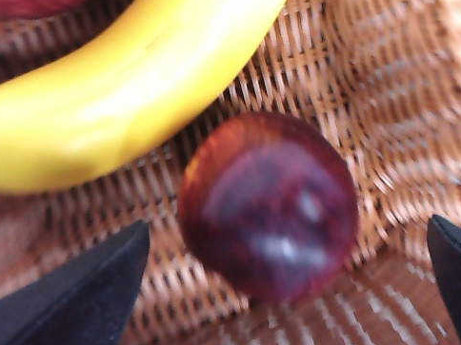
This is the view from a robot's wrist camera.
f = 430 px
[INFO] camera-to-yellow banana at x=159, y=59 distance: 13.6 centimeters
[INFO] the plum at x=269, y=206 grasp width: 5.6 centimeters
